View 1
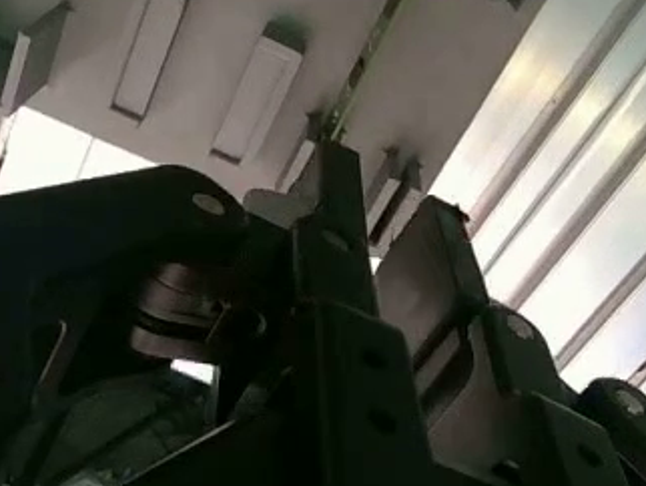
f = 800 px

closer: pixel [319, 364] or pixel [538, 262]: pixel [319, 364]
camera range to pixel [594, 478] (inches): 3.5
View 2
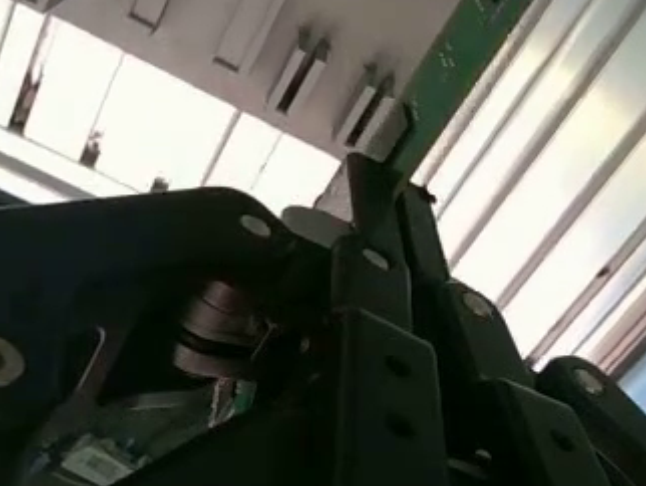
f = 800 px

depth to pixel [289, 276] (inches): 4.6
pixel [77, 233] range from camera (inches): 3.8
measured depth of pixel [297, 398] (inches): 3.8
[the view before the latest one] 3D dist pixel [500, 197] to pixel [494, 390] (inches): 9.7
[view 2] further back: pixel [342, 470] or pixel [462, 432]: pixel [462, 432]
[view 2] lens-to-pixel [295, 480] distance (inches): 3.2
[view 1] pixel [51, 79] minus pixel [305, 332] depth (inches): 8.9
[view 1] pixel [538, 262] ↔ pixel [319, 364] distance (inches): 11.4
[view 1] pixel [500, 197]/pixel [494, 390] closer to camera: pixel [494, 390]
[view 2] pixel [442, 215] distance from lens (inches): 16.9
